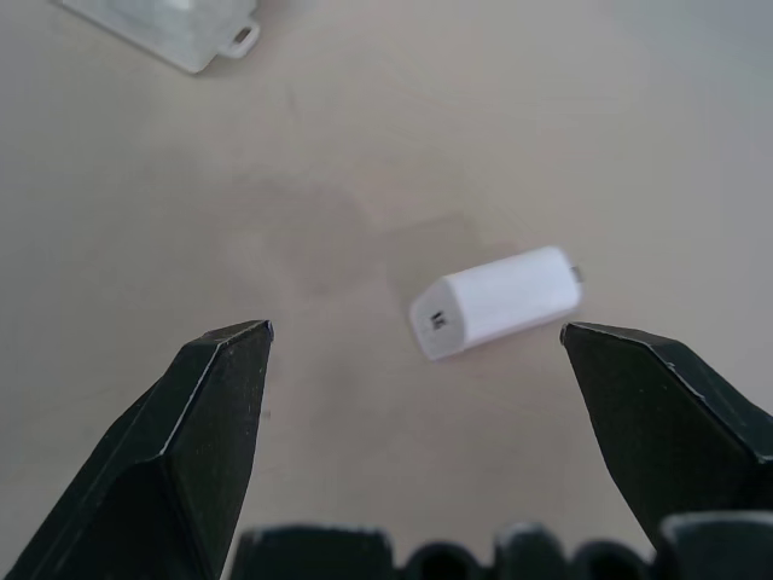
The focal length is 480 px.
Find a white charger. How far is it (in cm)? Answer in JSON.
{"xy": [494, 305], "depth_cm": 14.4}
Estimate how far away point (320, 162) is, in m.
0.184
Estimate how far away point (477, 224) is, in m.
0.194
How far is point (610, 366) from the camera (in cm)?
8.4
